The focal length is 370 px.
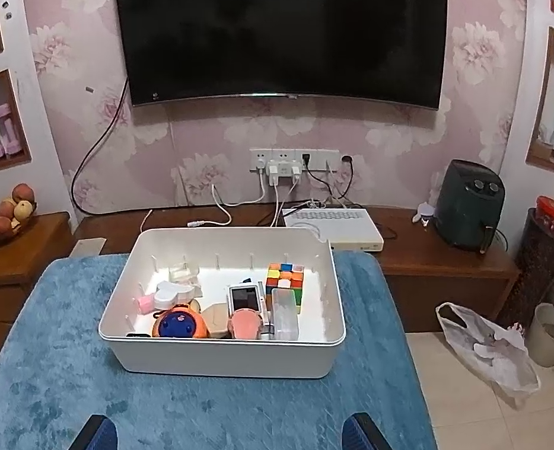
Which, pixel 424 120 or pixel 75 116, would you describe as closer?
pixel 75 116

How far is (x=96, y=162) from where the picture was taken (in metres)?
1.31

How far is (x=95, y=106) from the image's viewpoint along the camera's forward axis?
46.85 inches

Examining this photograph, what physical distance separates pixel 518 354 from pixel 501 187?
620 millimetres

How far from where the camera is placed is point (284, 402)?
419mm

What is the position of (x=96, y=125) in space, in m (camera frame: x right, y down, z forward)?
(-0.650, -0.410, 1.232)

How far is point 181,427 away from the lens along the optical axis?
1.253ft

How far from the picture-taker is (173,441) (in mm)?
363

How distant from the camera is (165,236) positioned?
0.60 metres

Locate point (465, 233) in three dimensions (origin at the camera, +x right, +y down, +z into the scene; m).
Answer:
(0.704, -0.007, 1.245)

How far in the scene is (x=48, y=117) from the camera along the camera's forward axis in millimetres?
1177

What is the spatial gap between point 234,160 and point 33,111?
2.552ft

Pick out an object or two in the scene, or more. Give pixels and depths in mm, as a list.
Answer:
- plastic bag (486, 348): 1247 mm
- dark appliance (471, 211): 1201 mm
- white router (335, 226): 1259 mm

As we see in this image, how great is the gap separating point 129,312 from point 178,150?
93.2cm

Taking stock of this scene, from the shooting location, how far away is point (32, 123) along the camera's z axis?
1.09 m

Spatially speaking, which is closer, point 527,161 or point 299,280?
point 299,280

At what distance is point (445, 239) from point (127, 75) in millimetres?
1281

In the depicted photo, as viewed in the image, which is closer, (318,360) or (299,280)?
(318,360)
